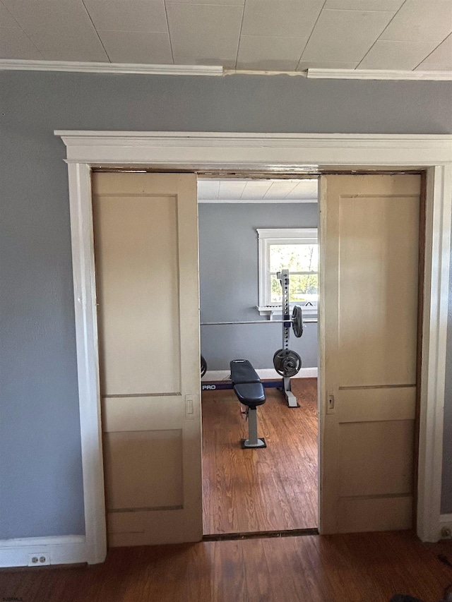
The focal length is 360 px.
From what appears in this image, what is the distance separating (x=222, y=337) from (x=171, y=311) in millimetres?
3008

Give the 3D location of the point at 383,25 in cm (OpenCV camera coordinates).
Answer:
(62, -108, 141)

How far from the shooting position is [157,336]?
1.92m

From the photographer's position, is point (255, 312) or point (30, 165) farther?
point (255, 312)

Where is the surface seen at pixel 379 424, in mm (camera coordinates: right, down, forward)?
(875, 704, 2045)

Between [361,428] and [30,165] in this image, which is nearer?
[30,165]

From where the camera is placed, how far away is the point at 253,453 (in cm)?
314

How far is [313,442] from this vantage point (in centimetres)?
332

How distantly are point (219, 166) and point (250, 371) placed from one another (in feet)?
8.43

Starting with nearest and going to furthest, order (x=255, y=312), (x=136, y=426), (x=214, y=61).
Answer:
(x=214, y=61)
(x=136, y=426)
(x=255, y=312)

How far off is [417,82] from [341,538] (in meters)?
2.47

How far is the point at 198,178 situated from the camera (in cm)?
193

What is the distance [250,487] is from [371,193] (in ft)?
7.02

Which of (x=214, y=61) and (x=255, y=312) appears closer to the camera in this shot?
(x=214, y=61)

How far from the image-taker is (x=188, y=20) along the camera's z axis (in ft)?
4.47

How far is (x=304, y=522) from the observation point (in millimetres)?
2193

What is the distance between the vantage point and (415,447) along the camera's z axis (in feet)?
6.69

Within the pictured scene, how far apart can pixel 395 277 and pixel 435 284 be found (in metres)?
0.19

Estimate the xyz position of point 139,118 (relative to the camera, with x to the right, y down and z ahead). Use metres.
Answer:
(-0.41, -0.87, 1.71)

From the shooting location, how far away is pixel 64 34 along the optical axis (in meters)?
1.45

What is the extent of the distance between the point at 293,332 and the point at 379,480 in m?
2.74

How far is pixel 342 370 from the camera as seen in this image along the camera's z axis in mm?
2020

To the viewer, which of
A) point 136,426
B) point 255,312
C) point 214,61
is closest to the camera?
point 214,61
